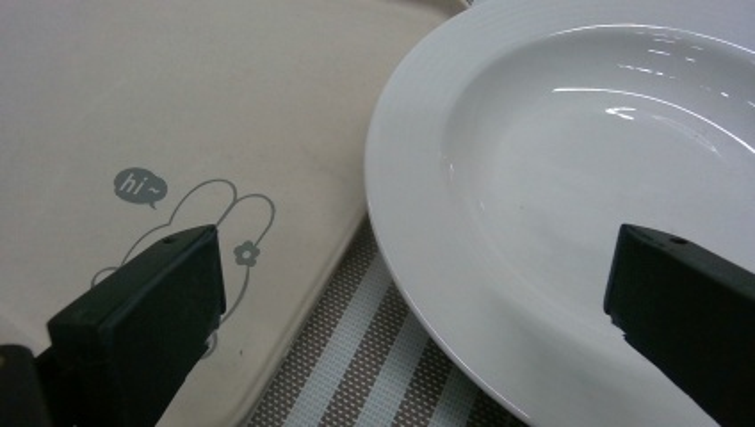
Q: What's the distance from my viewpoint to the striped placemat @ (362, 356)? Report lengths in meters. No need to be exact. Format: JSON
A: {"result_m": 0.14}
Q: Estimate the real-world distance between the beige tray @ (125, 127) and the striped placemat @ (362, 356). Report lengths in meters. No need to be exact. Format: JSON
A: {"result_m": 0.18}
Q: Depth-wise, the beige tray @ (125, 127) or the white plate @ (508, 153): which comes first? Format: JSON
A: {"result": "white plate"}
